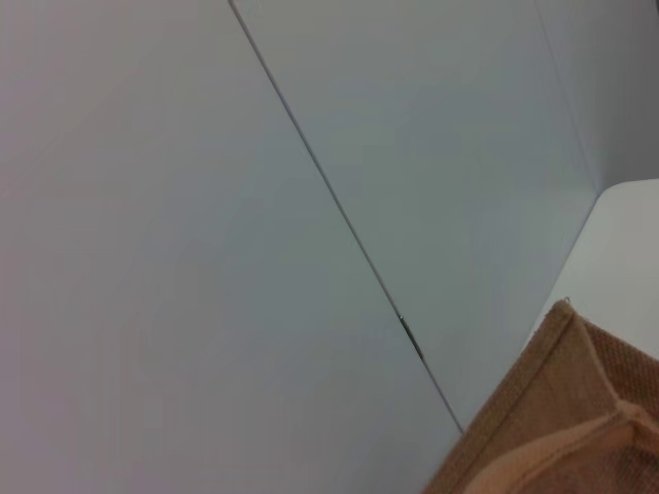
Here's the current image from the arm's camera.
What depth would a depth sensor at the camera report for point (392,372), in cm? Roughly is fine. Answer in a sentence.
The distance from the camera to point (392,372) comes out to 49 centimetres.
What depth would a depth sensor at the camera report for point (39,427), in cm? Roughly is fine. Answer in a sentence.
The distance from the camera to point (39,427) comes out to 30 centimetres.
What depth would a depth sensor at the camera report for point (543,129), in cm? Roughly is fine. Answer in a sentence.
The distance from the camera to point (543,129) comes out to 69 centimetres.
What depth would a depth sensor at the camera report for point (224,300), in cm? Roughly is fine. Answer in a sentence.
The distance from the camera to point (224,300) comes out to 38 centimetres.
